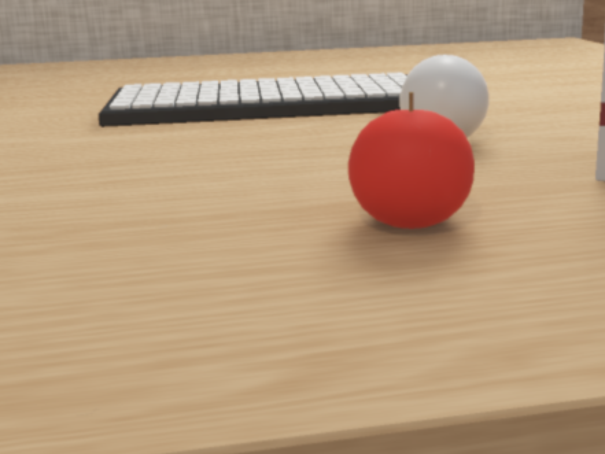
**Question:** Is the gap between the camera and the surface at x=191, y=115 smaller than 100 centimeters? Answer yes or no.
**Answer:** Yes.

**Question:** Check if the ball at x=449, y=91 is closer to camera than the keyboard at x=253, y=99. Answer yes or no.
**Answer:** Yes.

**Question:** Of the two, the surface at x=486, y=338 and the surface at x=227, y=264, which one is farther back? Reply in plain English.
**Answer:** Ranking the surface at x=486, y=338 and the surface at x=227, y=264 by depth, the farther comes out as the surface at x=227, y=264.

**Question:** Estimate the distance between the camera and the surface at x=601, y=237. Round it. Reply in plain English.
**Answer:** From the look of it, the surface at x=601, y=237 is 41 centimeters from the camera.

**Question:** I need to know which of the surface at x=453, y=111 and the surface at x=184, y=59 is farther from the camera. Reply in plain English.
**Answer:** Depth comparison of the surface at x=453, y=111 and the surface at x=184, y=59: the farther is the surface at x=184, y=59.

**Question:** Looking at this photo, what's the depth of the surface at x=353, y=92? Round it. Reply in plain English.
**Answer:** The camera is separated from the surface at x=353, y=92 by 74 centimeters.

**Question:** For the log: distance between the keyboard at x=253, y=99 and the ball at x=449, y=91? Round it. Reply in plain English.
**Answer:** The 3D distance between the keyboard at x=253, y=99 and the ball at x=449, y=91 comes to 21 centimeters.

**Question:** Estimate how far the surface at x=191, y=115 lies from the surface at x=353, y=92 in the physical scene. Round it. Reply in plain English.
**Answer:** The vector from the surface at x=353, y=92 to the surface at x=191, y=115 has a length of 15 centimeters.

